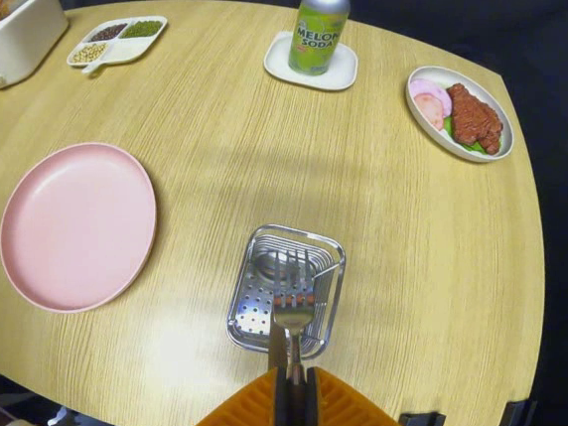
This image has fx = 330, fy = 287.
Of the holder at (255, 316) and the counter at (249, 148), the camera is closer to the holder.
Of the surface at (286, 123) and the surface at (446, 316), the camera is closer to the surface at (446, 316).
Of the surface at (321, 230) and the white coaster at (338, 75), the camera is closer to the surface at (321, 230).
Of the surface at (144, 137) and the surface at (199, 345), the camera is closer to the surface at (199, 345).
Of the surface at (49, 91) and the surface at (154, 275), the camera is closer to the surface at (154, 275).
